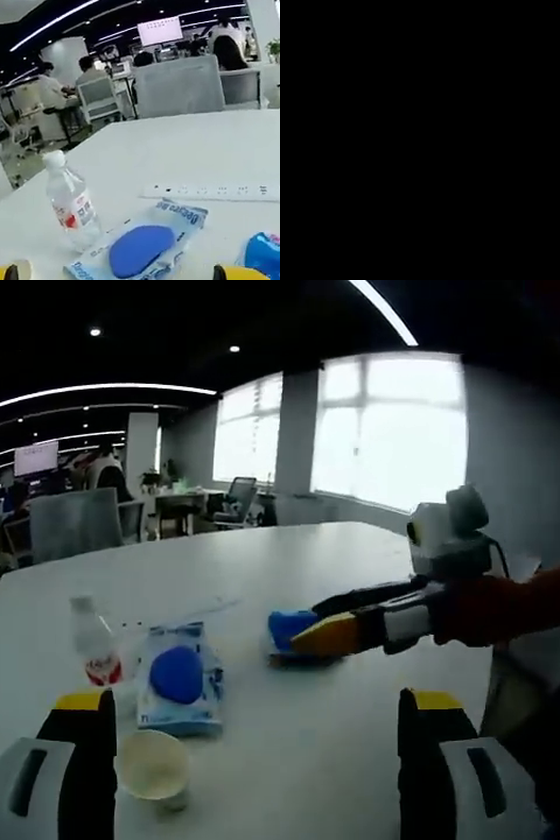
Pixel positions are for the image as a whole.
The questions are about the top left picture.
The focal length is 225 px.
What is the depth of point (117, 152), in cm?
79.0
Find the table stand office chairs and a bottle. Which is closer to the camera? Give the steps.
Table stand office chairs: at (177, 84), depth ≈ 109.6 cm
Bottle: at (72, 203), depth ≈ 32.7 cm
Depths: 32.7 < 109.6
Closer to the camera: bottle
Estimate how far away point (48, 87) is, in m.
3.815
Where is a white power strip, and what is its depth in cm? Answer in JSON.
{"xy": [211, 192], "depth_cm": 42.9}
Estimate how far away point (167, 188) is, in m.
0.492
